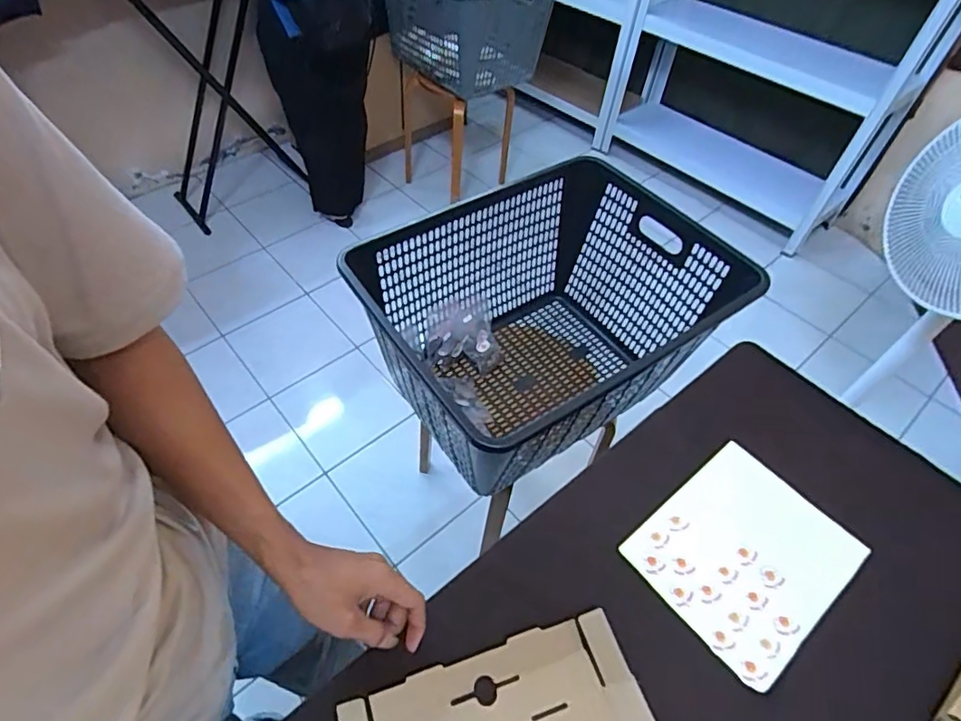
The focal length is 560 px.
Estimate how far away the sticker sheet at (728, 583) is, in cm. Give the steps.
Endpoints: (661, 506), (815, 627)
Physical span ≈ 20.2 cm
Span in the image = √((815 - 661)² + (627 - 506)²) = 196 px
Depth = focal length · physical span / span in the image = 560 · 20.2 / 196 = 57.7 cm
